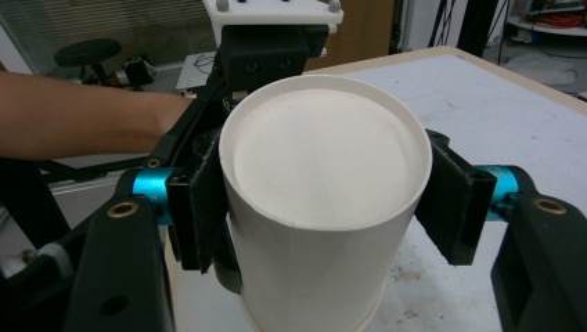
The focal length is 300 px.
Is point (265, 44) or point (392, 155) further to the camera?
point (265, 44)

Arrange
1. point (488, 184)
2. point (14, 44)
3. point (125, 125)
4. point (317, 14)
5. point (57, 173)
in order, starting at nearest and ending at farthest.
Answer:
point (488, 184)
point (317, 14)
point (125, 125)
point (57, 173)
point (14, 44)

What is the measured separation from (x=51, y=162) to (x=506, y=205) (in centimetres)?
153.2

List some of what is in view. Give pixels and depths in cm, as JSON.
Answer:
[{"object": "cup", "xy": [321, 208], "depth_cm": 7.6}]

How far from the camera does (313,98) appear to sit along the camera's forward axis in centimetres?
9.6

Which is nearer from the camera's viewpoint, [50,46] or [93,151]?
[93,151]

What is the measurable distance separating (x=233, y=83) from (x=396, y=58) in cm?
52.6

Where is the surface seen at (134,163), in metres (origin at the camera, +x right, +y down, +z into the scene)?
(-0.698, -0.012, 1.326)

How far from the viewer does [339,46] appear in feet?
5.890

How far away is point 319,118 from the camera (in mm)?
92

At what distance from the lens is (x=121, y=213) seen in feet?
0.230

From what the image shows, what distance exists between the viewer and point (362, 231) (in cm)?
7.0

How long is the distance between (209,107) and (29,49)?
8.172 feet

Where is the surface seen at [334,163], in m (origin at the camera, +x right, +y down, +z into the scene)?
(0.012, -0.001, 0.084)

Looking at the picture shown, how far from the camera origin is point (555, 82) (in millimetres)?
1806

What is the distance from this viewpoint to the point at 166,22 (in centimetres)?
202.0

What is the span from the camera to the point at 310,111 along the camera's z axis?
3.67 inches

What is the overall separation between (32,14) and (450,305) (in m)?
2.544
